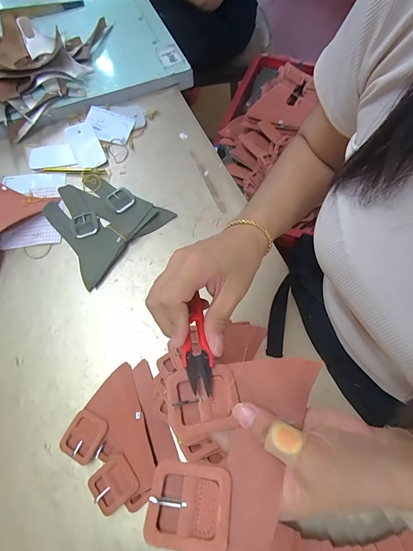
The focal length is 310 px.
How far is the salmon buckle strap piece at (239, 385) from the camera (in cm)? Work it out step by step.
Endpoints: (166, 393), (318, 374)
Physical size ≈ 11.9 cm
Size in the image = √((318 − 166)² + (393 − 374)²) = 153 px
Distance = focal length × physical size ÷ size in the image = 310 × 11.9 ÷ 153 = 24.1 cm
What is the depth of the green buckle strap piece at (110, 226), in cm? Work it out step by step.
Endpoints: (86, 290), (174, 212)
Physical size ≈ 19.3 cm
Size in the image = √((174 − 86)² + (290 − 212)²) = 118 px
Distance = focal length × physical size ÷ size in the image = 310 × 19.3 ÷ 118 = 50.7 cm
